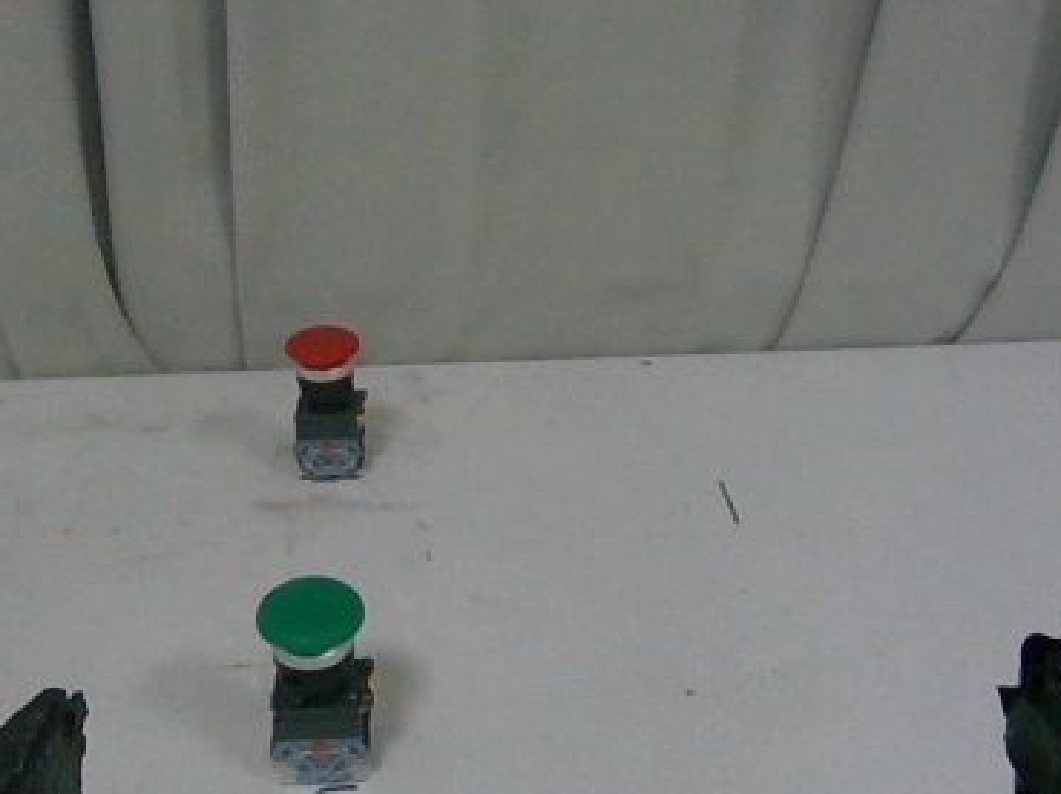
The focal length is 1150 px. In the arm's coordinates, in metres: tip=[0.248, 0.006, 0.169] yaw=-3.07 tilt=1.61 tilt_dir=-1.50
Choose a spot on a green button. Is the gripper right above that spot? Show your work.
Green button: at (317, 686)
Where the gripper would land: below the image
Offset right in the image: about -0.047 m
Offset up in the image: about 0.236 m
Image right, in the arm's axes = (cos(yaw), sin(yaw)) = (cos(-3.07), sin(-3.07)) = (-0.997, -0.072)
Image up, in the arm's axes = (-sin(yaw), cos(yaw)) = (0.072, -0.997)
Move = offset right * image right + offset up * image up = -0.047 * (-0.997, -0.072) + 0.236 * (0.072, -0.997) = (0.064, -0.232) m
Goal = tip + move = (0.248, 0.006) + (0.064, -0.232) = (0.312, -0.226) m
Distance to move = sqrt(0.064^2 + (-0.232)^2) = 0.241 m
Lined up (within 0.02 m)? 0.241 >= 0.02, so no
